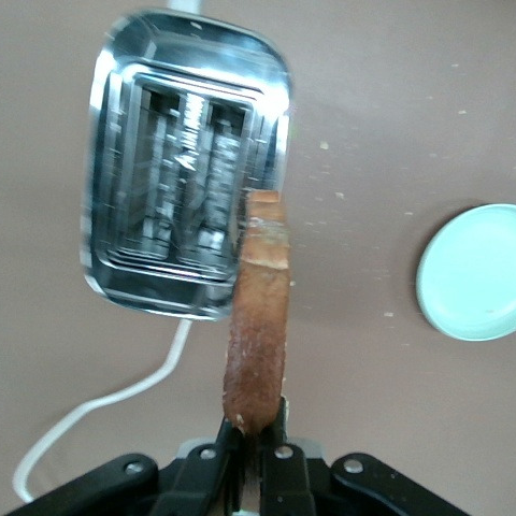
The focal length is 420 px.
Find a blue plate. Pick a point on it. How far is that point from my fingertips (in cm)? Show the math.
Where the fingertips would meet: pixel (255, 420), depth ~ 16.4 cm
Blue plate: pixel (487, 273), depth ~ 58.7 cm
Ahead = object depth - fingertip depth = 58.7 - 16.4 = 42.3 cm
Right of the fingertips ~ 30.1 cm
Down from the fingertips ~ -4.7 cm
Straight-line distance = sqrt(ahead**2 + right**2 + down**2) = sqrt(42.3**2 + 30.1**2 + (-4.7)**2) = 52.1 cm
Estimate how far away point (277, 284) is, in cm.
14.3
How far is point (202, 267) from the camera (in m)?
0.362
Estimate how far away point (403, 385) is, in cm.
63.6
